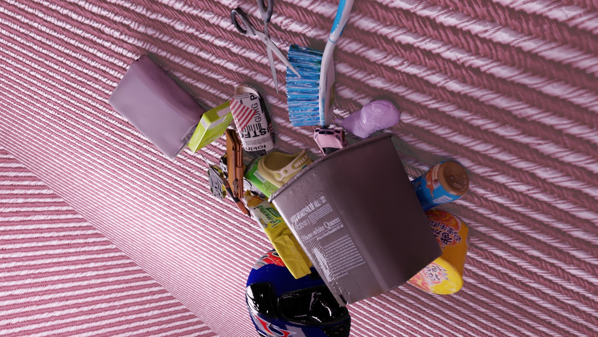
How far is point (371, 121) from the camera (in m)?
0.69
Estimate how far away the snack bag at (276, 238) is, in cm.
107.4
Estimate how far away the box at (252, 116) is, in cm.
87.6
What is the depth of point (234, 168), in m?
0.95
